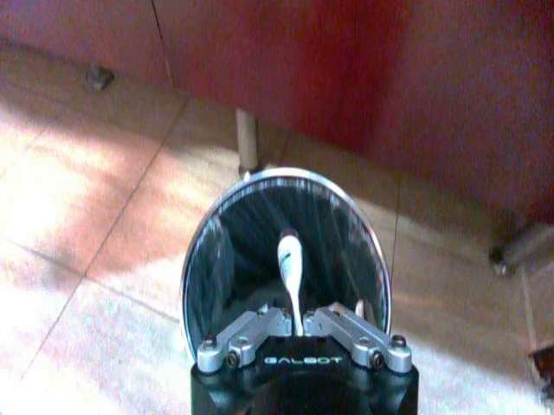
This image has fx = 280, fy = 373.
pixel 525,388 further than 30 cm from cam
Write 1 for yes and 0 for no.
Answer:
1
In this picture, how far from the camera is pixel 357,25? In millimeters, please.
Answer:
approximately 338 mm
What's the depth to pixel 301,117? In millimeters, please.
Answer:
approximately 446 mm
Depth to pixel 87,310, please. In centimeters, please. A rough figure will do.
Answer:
approximately 50 cm
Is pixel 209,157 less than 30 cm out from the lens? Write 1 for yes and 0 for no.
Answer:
0
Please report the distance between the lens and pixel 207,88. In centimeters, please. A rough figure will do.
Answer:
approximately 47 cm
